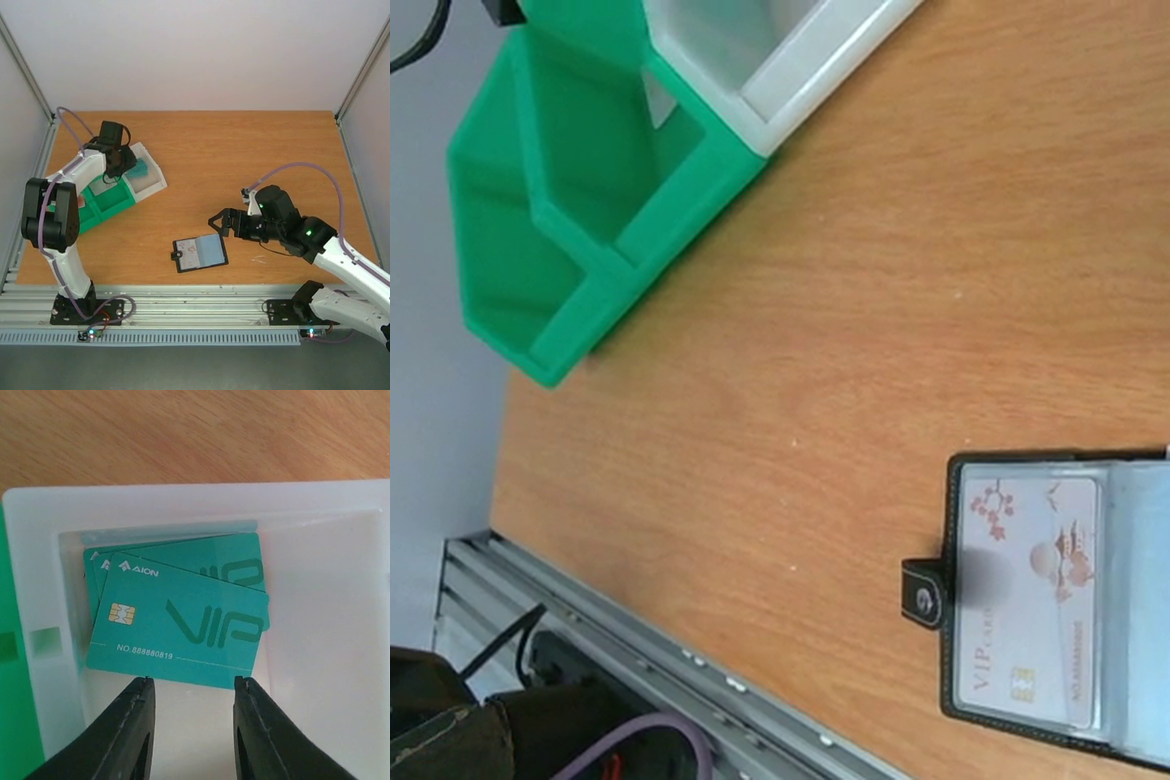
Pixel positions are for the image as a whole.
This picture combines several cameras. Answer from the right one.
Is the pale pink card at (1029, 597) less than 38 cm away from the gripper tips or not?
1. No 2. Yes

2. Yes

